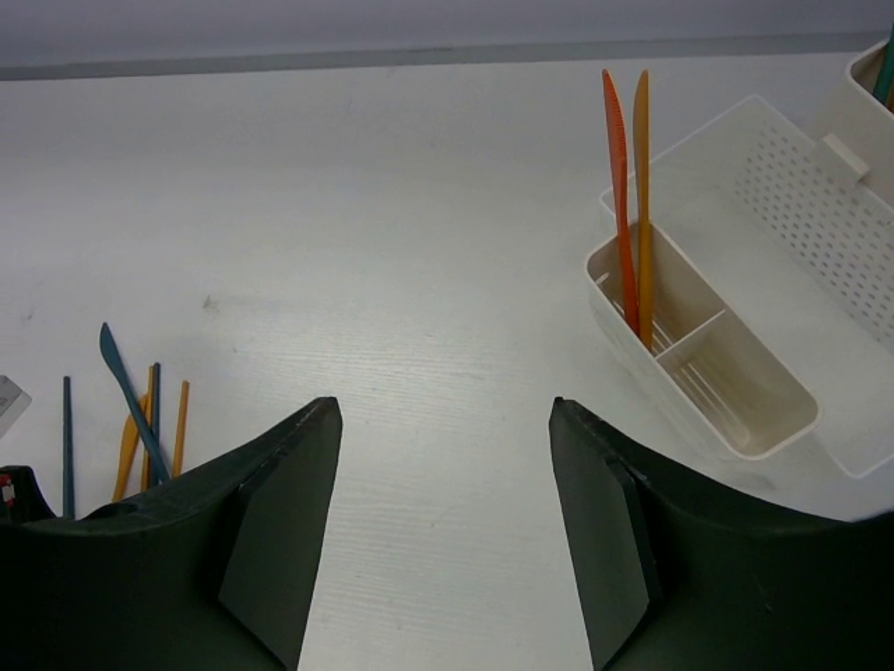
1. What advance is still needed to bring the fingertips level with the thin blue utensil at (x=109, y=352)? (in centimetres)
22.1cm
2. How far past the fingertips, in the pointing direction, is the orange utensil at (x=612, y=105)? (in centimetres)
15.3cm
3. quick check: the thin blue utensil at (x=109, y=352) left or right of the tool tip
Left
